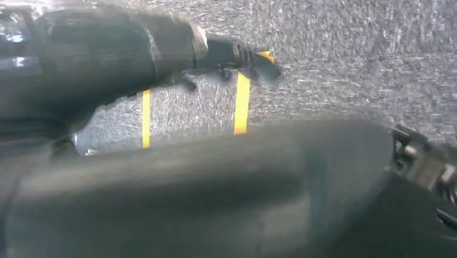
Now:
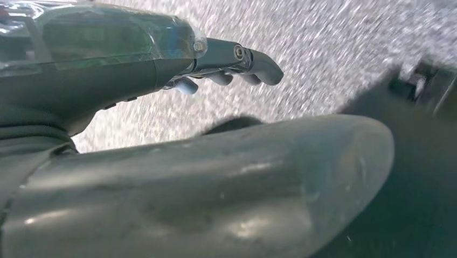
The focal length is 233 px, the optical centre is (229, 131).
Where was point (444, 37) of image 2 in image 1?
out of view
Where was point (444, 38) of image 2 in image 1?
out of view
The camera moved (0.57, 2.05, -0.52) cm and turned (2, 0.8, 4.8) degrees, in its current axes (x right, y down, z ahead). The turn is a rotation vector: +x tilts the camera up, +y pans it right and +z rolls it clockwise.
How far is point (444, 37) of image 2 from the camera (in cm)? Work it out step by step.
In image 1: out of view, so can't triangulate
Depth ≈ 37.5 cm
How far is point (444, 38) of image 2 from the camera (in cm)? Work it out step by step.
In image 1: out of view, so can't triangulate
Depth ≈ 37.5 cm
